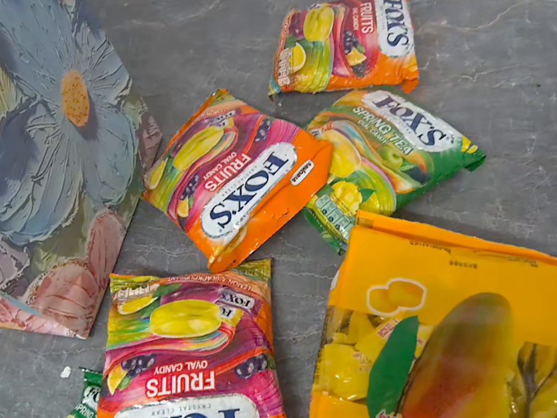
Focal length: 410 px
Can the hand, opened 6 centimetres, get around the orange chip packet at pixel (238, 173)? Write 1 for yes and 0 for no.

0

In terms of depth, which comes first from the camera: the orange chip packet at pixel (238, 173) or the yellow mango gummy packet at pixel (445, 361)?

The yellow mango gummy packet

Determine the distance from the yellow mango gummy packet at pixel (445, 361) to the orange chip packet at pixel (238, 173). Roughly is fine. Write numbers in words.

Twenty centimetres

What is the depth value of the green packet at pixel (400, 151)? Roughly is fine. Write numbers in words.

Thirty-three centimetres

